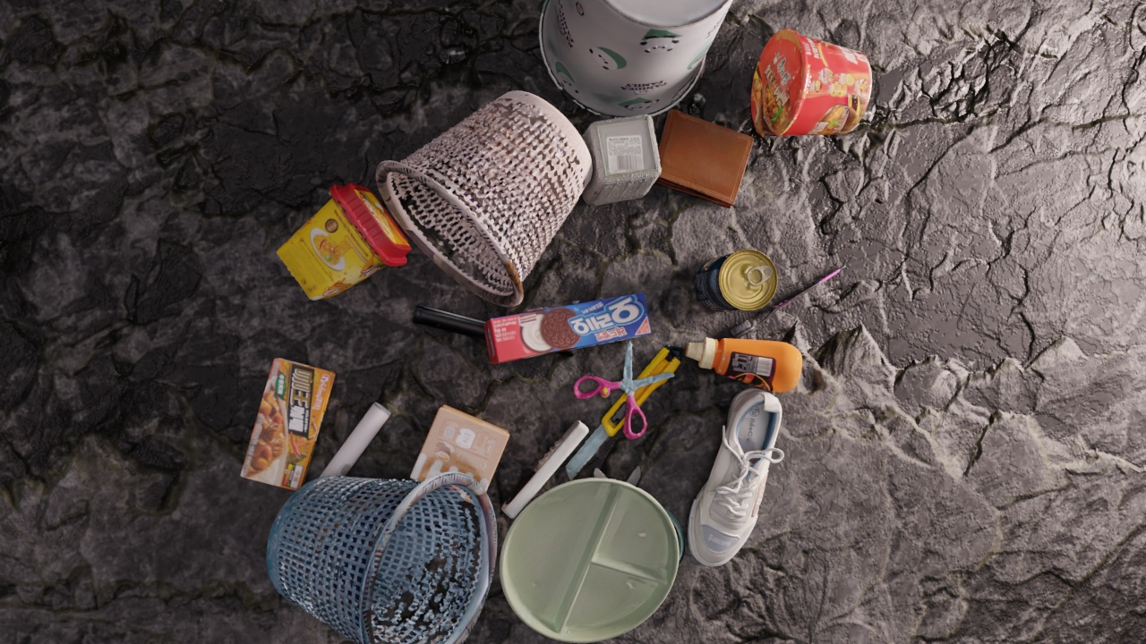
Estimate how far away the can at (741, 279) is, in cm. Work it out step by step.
Endpoints: (694, 279), (778, 279)
Physical size ≈ 10.8 cm
Apparent size = 778 - 694 = 84 px
Focal length ≈ 820 px
Depth = focal length · physical size / apparent size = 820 · 10.8 / 84 = 105.4 cm
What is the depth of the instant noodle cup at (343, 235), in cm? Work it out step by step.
Endpoints: (295, 280), (388, 211)
Physical size ≈ 14.2 cm
Apparent size = √((388 - 295)² + (280 - 211)²) = 116 px
Depth = focal length · physical size / apparent size = 820 · 14.2 / 116 = 100.4 cm
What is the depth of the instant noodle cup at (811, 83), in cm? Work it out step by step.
Endpoints: (751, 83), (872, 83)
Physical size ≈ 15.7 cm
Apparent size = 872 - 751 = 121 px
Depth = focal length · physical size / apparent size = 820 · 15.7 / 121 = 106.4 cm
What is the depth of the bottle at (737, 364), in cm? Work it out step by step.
Endpoints: (686, 356), (801, 368)
Physical size ≈ 15.4 cm
Apparent size = √((801 - 686)² + (368 - 356)²) = 116 px
Depth = focal length · physical size / apparent size = 820 · 15.4 / 116 = 108.9 cm
